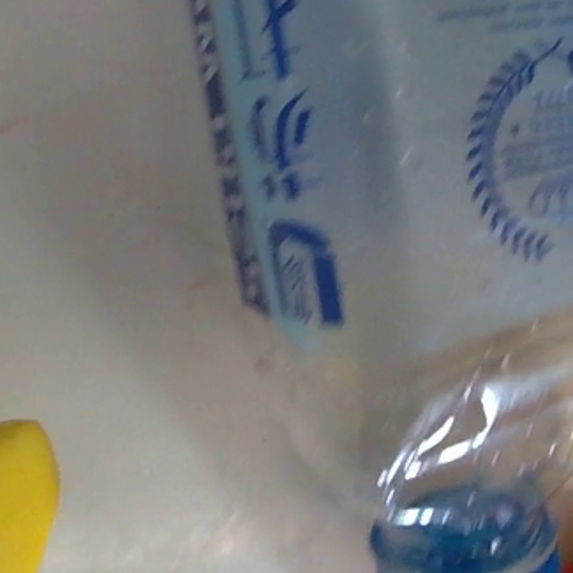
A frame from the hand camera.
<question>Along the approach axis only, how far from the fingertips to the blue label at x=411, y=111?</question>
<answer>Approx. 0.8 centimetres.</answer>
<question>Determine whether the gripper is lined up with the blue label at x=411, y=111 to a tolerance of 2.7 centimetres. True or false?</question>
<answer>False.</answer>
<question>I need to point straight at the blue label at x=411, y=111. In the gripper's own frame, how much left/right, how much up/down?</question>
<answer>Right 0.5 centimetres, up 4.6 centimetres.</answer>
